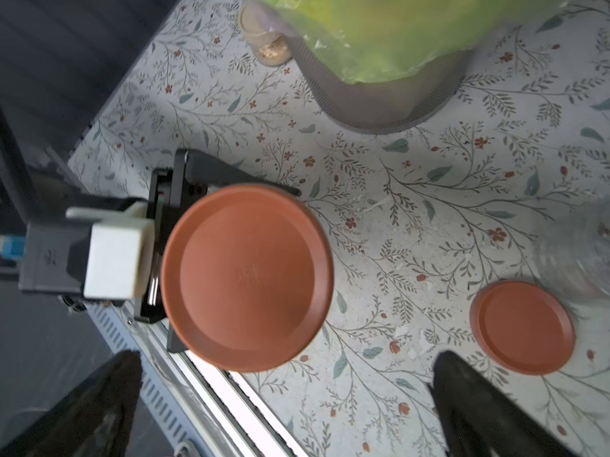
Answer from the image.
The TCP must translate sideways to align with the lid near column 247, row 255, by 2.0 cm to the left.
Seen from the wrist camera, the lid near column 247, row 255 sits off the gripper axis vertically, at 0.5 cm up.
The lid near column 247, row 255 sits 13.7 cm from the camera.
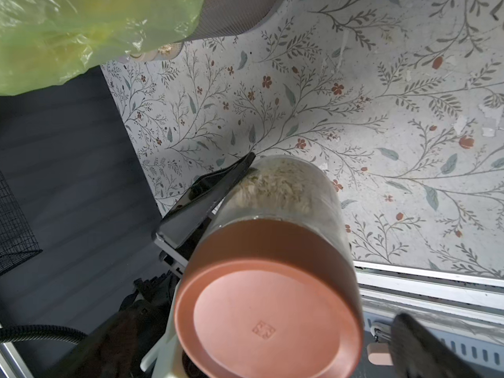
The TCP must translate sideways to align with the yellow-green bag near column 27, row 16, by 11.4 cm to the left.
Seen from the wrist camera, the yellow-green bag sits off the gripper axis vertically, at 9.7 cm up.
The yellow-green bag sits 12.5 cm from the camera.
